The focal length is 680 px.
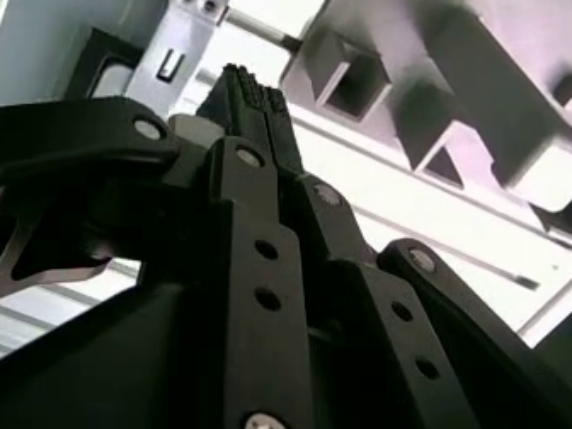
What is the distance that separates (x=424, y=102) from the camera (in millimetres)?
393

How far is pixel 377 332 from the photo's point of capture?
0.093m

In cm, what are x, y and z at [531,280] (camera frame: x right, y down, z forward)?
(17.1, 4.5, 50.5)

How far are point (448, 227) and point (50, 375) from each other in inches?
16.58

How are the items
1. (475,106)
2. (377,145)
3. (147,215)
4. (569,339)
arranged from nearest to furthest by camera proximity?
(147,215) → (475,106) → (377,145) → (569,339)

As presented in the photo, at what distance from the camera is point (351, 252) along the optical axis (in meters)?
0.117

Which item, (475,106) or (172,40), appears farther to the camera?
(475,106)

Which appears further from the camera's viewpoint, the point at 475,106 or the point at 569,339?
the point at 569,339

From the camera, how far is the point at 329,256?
112 mm

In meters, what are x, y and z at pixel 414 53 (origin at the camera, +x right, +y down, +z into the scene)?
(0.071, -0.090, 0.382)

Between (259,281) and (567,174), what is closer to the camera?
(259,281)

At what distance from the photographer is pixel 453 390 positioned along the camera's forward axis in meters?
0.088

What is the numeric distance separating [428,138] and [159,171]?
0.940 ft

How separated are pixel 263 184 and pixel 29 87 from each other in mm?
133

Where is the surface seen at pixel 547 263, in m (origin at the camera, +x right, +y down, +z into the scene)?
(0.177, 0.032, 0.492)

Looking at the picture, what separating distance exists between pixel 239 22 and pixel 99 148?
28.7 cm

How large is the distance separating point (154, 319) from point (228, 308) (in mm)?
10

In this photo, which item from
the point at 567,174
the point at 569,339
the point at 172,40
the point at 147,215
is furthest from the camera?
the point at 569,339

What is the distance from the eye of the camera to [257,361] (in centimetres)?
7.5

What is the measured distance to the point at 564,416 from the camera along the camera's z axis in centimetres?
9.9

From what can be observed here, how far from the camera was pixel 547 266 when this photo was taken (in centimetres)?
49.4

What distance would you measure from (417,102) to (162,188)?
31.0 cm

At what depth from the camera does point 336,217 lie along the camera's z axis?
4.95 inches
